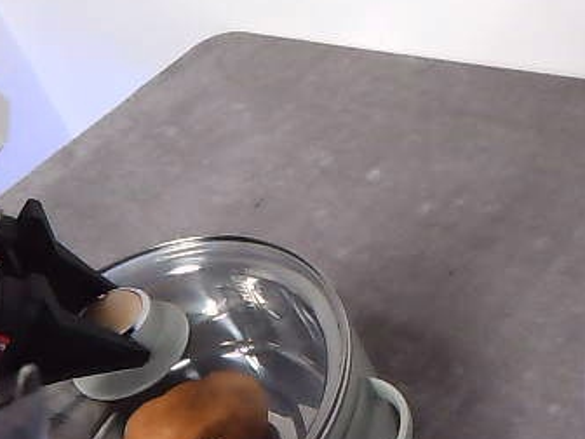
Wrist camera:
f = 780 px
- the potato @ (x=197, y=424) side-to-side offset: 7.5 cm left
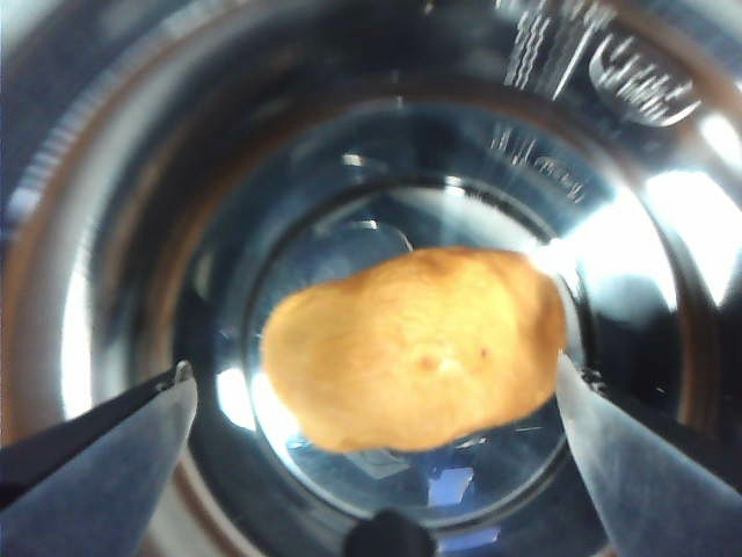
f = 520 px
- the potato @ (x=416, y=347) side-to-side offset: 1.0 cm right
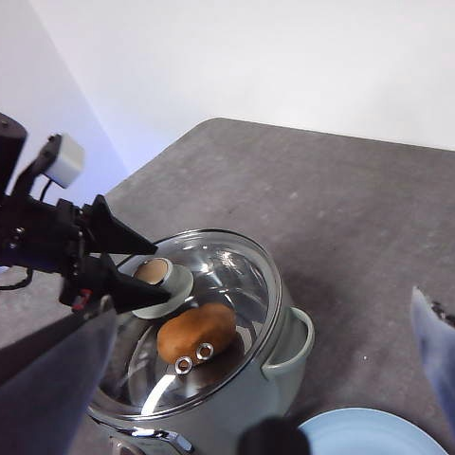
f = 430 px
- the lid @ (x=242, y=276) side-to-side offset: 3.0 cm left
